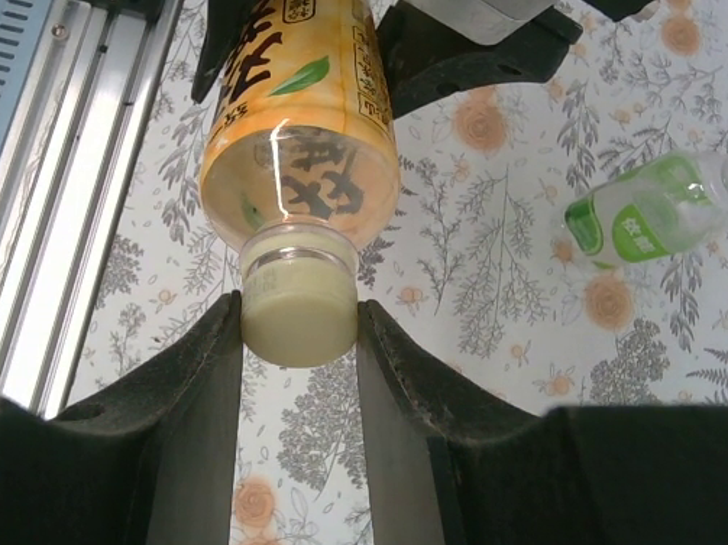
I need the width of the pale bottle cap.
2.8 centimetres

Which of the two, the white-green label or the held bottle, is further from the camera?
The white-green label

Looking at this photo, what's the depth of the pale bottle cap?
13.7 centimetres

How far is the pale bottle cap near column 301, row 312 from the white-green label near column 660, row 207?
30.5 centimetres

